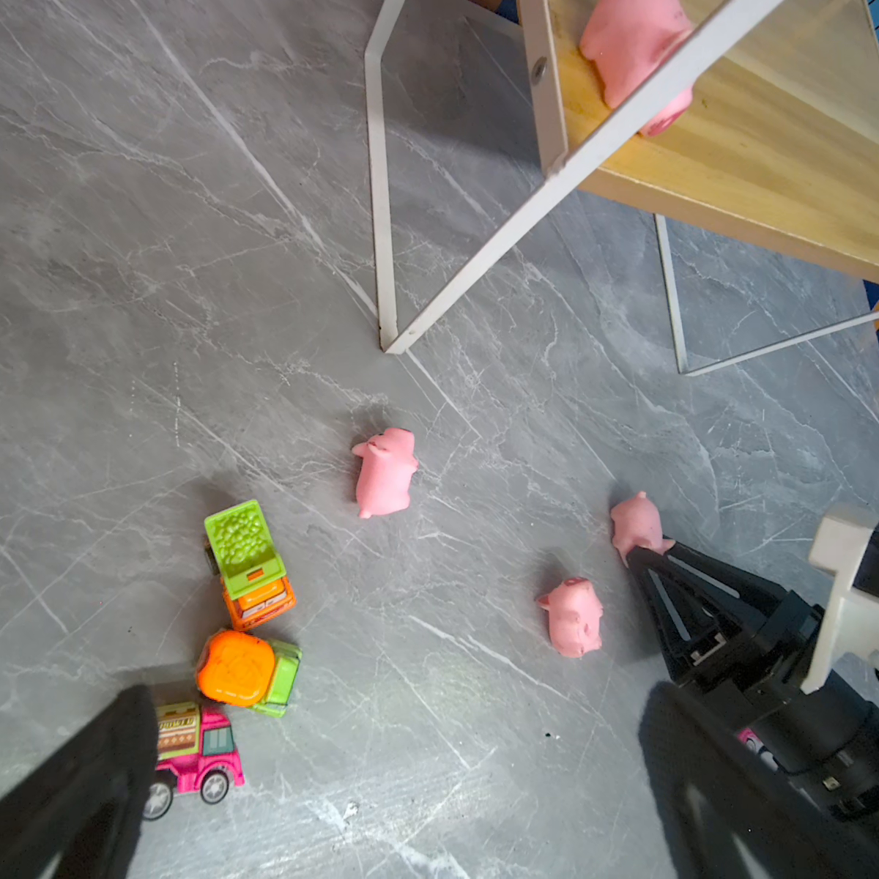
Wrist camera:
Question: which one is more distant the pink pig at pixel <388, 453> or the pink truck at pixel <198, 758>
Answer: The pink pig

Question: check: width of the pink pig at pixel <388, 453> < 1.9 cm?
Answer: No

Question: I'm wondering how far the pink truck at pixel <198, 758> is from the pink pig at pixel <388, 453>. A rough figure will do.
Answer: Approximately 15 cm

